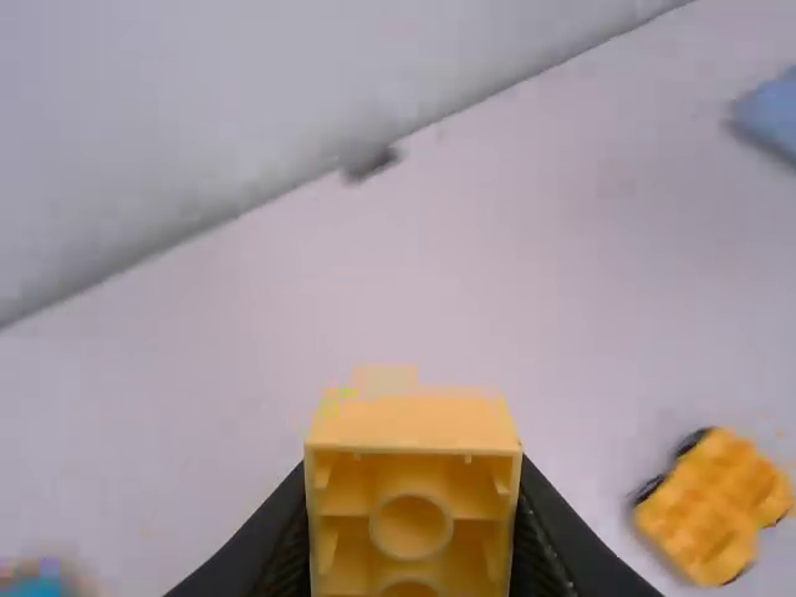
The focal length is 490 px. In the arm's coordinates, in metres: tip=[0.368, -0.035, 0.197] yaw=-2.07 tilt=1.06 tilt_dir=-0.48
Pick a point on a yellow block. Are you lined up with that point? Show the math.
Yellow block: pixel (413, 429)
Spot straight below the gripper: (411, 479)
Offset right in the image ≈ 0.001 m
Offset up in the image ≈ 0.000 m
Image right, in the arm's axes = (cos(yaw), sin(yaw)) = (cos(-2.07), sin(-2.07)) = (-0.479, -0.878)
Image up, in the arm's axes = (-sin(yaw), cos(yaw)) = (0.878, -0.479)
Move = offset right * image right + offset up * image up = 0.001 * (-0.479, -0.878) + 0.000 * (0.878, -0.479) = (0.000, -0.001) m
New position = tip + move = (0.368, -0.035) + (0.000, -0.001) = (0.368, -0.036) m
Length of the move = sqrt(0.000^2 + (-0.001)^2) = 0.001 m
Lined up (within 0.02 m)? 0.001 < 0.02, so yes
